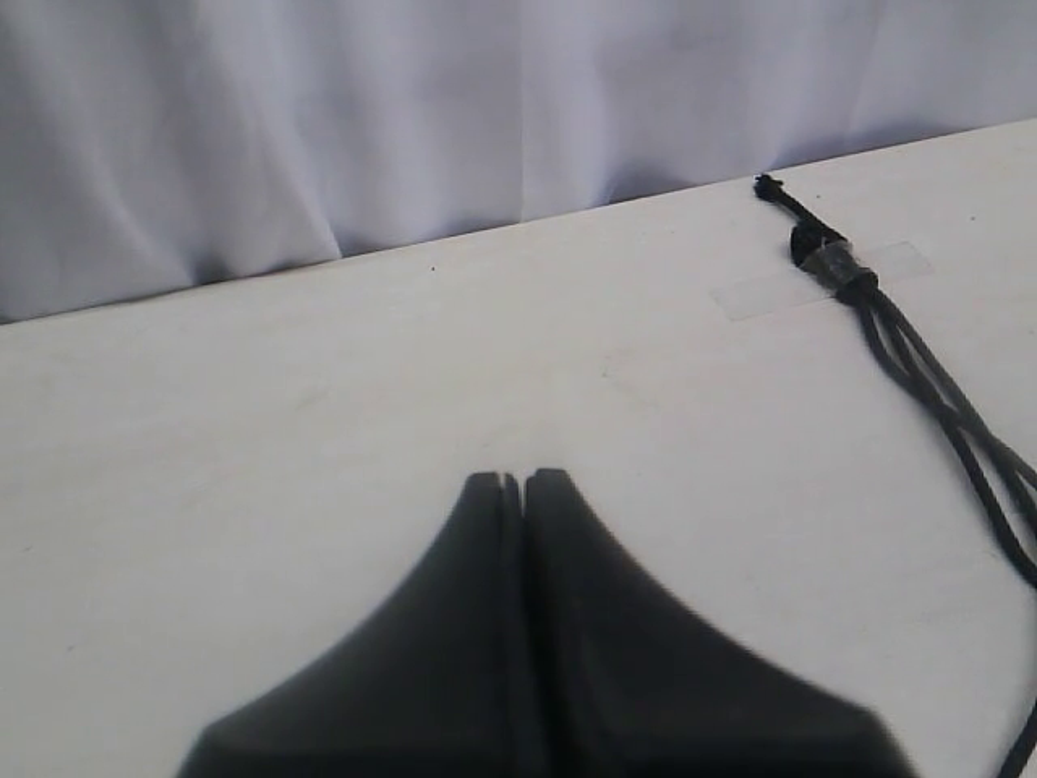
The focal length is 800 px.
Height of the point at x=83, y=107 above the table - 14.7 centimetres
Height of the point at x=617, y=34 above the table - 12.4 centimetres
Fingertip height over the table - 25.0 centimetres
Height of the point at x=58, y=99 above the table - 15.3 centimetres
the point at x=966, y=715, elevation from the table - 0.0 centimetres
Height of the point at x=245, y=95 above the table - 13.9 centimetres
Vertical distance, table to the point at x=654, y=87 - 8.3 centimetres
